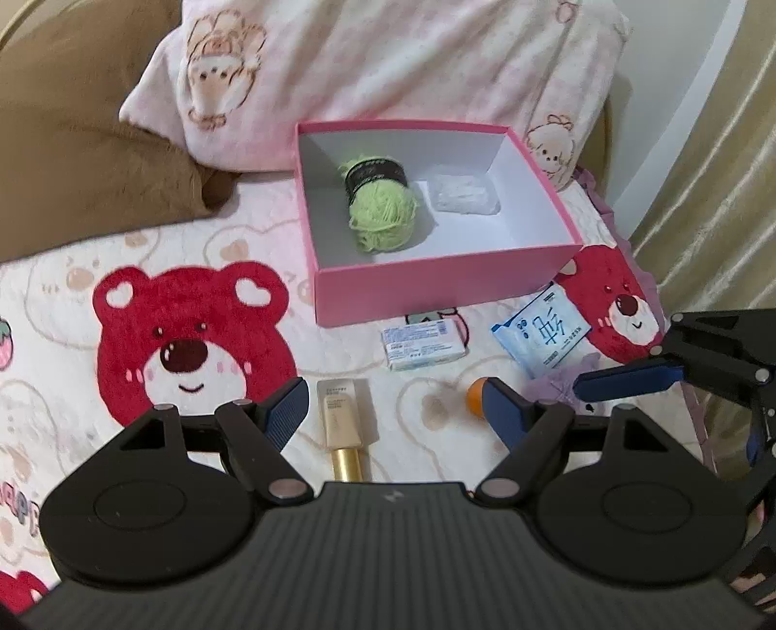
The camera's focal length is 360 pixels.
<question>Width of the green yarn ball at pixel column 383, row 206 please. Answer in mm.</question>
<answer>72 mm</answer>
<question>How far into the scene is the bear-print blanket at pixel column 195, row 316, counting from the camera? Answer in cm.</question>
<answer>34 cm</answer>
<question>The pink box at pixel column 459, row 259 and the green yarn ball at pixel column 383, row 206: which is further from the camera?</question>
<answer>the green yarn ball</answer>
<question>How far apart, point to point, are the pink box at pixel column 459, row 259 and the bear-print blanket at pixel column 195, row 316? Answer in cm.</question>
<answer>27 cm</answer>
